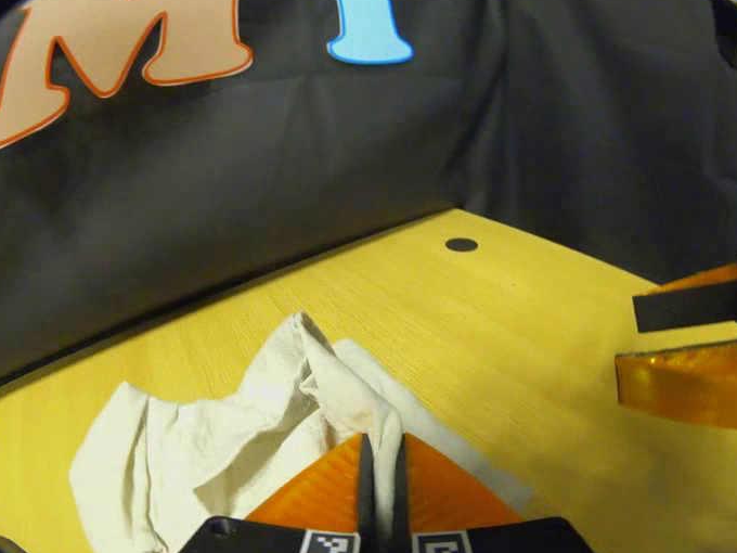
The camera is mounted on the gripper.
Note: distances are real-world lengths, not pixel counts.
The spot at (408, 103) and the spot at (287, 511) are 21in apart.
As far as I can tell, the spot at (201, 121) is 13in from the camera.
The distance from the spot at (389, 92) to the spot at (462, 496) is 20in.
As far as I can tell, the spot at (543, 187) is 20in from the camera.
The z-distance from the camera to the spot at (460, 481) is 4in.
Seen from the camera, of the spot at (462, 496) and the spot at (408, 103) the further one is the spot at (408, 103).
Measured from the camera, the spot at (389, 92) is 17in away.
